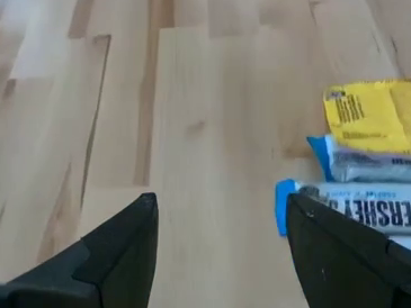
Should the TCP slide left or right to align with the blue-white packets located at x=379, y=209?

right

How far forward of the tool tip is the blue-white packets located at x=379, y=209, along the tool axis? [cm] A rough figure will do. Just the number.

8

